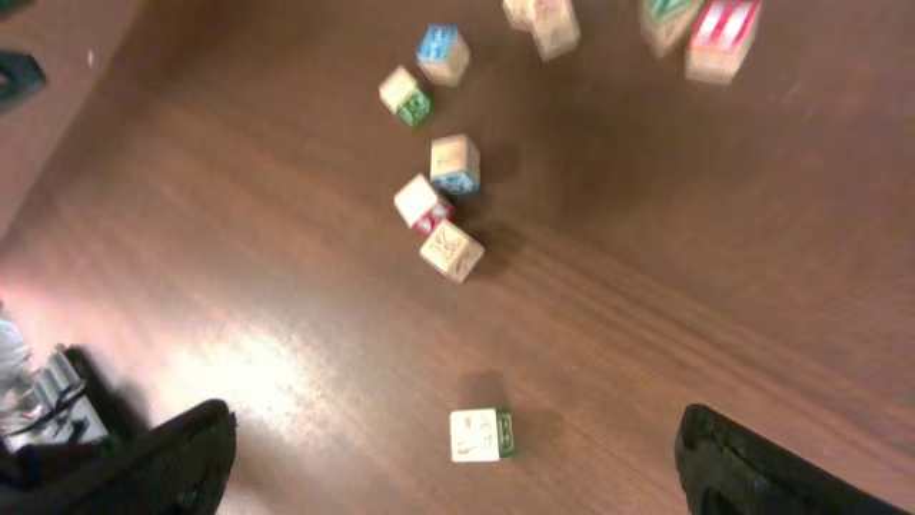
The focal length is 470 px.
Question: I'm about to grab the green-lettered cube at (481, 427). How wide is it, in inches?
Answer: About 1.5 in across.

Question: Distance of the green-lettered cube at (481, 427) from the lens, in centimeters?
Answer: Somewhere near 28.4 cm.

